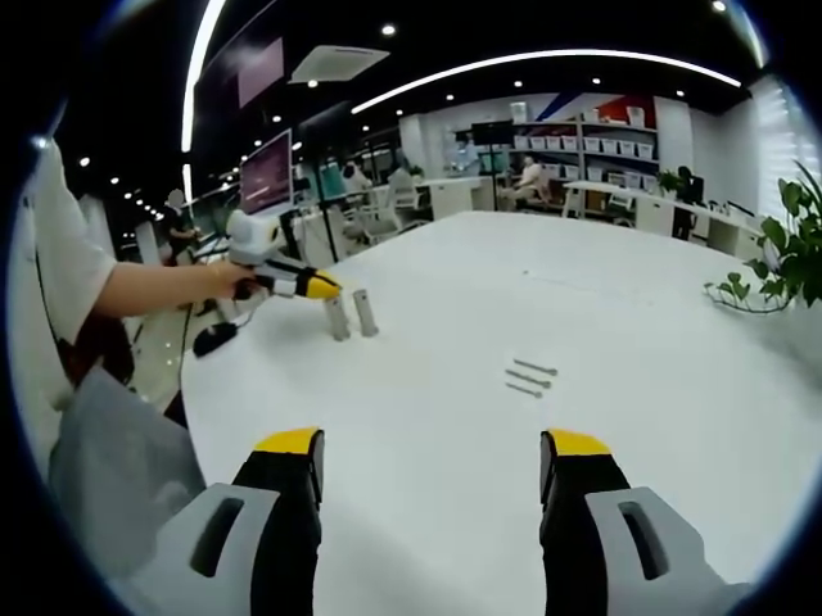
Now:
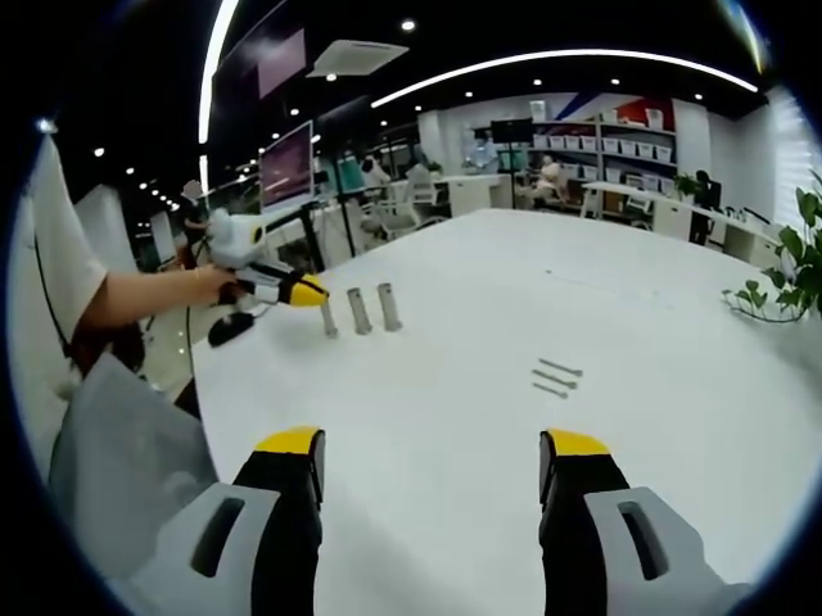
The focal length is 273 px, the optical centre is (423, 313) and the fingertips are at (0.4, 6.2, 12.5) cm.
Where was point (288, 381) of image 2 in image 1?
[273, 388]
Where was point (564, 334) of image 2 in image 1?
[540, 334]
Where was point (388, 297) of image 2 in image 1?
[364, 303]
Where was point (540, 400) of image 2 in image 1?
[516, 401]
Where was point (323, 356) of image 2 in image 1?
[308, 361]
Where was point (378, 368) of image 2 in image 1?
[358, 373]
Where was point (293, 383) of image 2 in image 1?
[277, 389]
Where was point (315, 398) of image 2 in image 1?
[298, 403]
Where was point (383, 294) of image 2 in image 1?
[359, 301]
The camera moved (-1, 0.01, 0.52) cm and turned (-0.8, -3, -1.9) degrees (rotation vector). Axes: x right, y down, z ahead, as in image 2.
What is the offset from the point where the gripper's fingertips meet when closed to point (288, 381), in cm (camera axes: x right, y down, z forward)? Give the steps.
In image 1: (273, 388)
Lens distortion: too large to triangulate
Estimated depth ≈ 30.6 cm
Right of the camera ≈ -17.1 cm
Down from the camera ≈ 8.6 cm
Offset = (right, down, depth) - fingertips = (-17.1, 8.6, 30.6) - (0.4, 6.2, 12.5) = (-17.5, 2.4, 18.1) cm
Is that point where the fingertips would close? no
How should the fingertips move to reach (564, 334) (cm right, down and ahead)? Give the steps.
In image 1: (540, 334)
Lens distortion: small
With the camera's turn undone = (540, 334) rotated by (0.8, 3, 1.9) degrees = (556, 335)
Disparity in x = 556 - 564 = -8 px, too small to triangulate
Estimated depth ≈ 31.3 cm
Right of the camera ≈ 17.8 cm
Down from the camera ≈ 2.6 cm
Offset = (right, down, depth) - fingertips = (17.8, 2.6, 31.3) - (0.4, 6.2, 12.5) = (17.4, -3.6, 18.8) cm
Is that point where the fingertips would close? no
